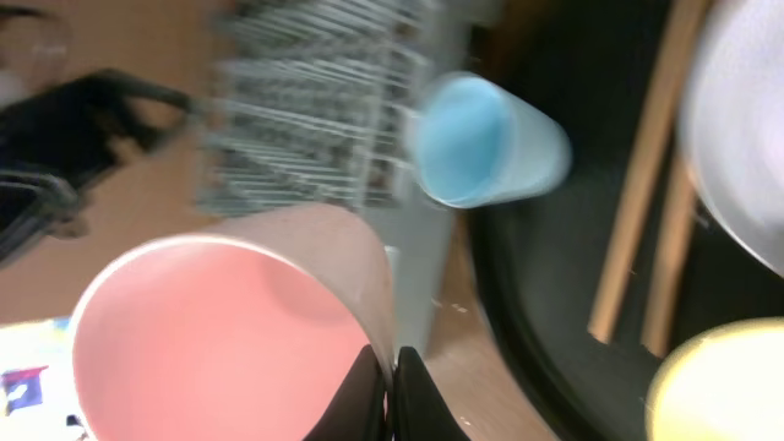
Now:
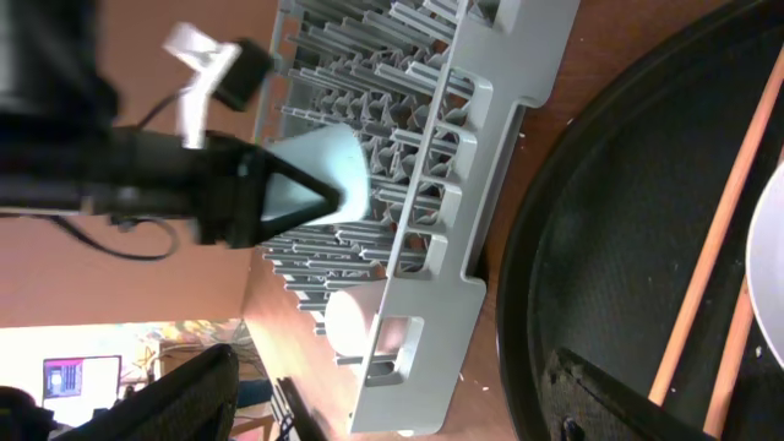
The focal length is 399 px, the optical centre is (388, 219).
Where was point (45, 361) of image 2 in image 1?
[6, 376]
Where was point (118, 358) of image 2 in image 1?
hidden
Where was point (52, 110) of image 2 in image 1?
moved
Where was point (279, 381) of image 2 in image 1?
hidden
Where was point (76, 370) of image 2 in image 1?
[36, 381]
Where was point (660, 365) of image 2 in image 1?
[619, 249]
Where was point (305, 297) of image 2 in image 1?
hidden
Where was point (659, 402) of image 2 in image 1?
[620, 282]
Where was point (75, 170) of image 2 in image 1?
moved
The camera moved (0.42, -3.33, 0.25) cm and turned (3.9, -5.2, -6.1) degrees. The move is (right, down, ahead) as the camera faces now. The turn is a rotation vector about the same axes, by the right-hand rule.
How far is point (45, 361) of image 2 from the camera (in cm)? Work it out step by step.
Match in image 1: (6, 376)
Lens distortion: small
Without the rotation = (6, 376) rotated by (-3.9, 5.2, 6.1) degrees = (47, 356)
Shift in y = 356 - 361 = -5 px, too small to triangulate
Estimated depth ≈ 211.9 cm
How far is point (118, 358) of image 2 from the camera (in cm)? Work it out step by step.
Match in image 1: hidden, so can't triangulate
Estimated depth ≈ 228.0 cm
